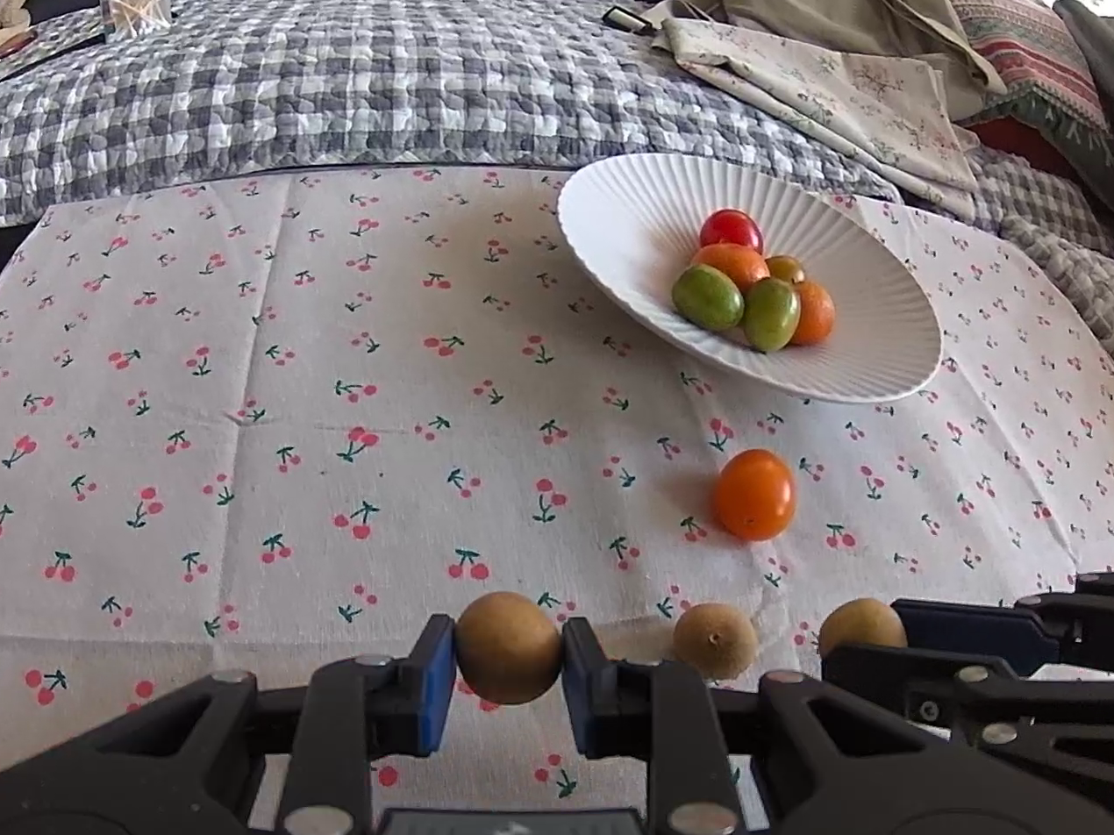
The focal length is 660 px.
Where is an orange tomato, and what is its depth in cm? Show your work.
Position in the image: (755, 493)
Edge pixels: (754, 449), (754, 542)
Apparent span = 542 - 449 = 93 px
Physical span ≈ 3.5 cm
Distance from the camera = focal length × physical span / apparent span = 660 × 3.5 / 93 = 24.8 cm
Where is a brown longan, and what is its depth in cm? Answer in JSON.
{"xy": [508, 645], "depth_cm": 13.7}
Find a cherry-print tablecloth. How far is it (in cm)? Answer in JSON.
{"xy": [256, 456], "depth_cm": 24.2}
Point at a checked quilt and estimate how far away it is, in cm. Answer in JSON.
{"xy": [343, 89], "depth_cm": 36.8}
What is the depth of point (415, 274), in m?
0.319
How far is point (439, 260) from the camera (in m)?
0.328
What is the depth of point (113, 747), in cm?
6.9
